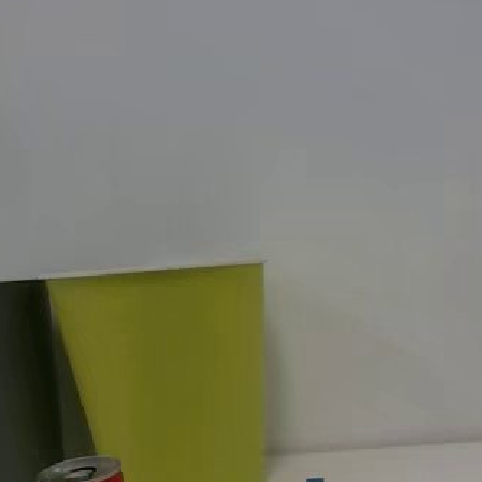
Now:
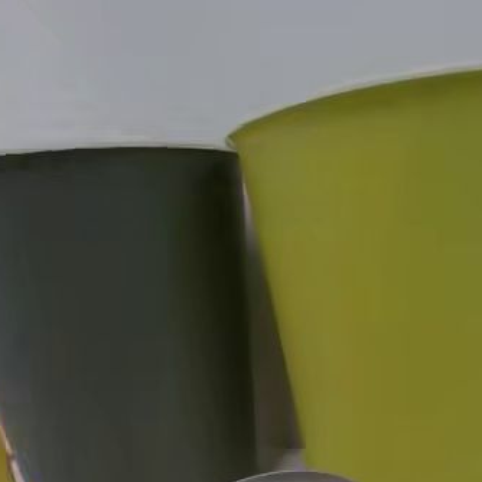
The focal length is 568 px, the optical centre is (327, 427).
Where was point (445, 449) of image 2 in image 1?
[177, 450]
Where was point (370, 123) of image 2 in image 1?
[120, 288]
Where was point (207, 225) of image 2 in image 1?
[27, 324]
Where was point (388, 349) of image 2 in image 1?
[140, 398]
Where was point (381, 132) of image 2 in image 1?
[126, 293]
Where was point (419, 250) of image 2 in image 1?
[151, 348]
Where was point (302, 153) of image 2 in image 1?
[85, 298]
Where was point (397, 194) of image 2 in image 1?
[137, 321]
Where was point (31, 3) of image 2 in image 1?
out of view
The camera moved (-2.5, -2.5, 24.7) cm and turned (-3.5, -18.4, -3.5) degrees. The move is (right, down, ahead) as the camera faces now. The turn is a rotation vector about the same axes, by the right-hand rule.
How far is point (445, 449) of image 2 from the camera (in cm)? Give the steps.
Match in image 1: (177, 450)
Lens distortion: small
Without the rotation = (177, 450) rotated by (3.5, 18.4, 3.5) degrees = (363, 411)
Shift in x = 363 - 445 = -82 px
Pixels from centre = 363 - 327 = 36 px
Depth = (focal length * move right - pixels from centre * move ahead) / shift = (568 * (-2.5) - 36 * 24.7) / (-82) = (-1420 - 889.2) / (-82) = -2309.2 / (-82) = 28.2 cm
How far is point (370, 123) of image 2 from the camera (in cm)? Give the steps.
Match in image 1: (120, 288)
Lens distortion: small
Without the rotation = (120, 288) rotated by (3.5, 18.4, 3.5) degrees = (318, 253)
Shift in y = 253 - 123 = 130 px
Pixels from centre = 253 - 427 = -174 px
Depth = (focal length * move down - pixels from centre * move ahead) / shift = (568 * (-2.5) - (-174) * 24.7) / 130 = (-1420 - (-4297.8)) / 130 = 2877.8 / 130 = 22.1 cm
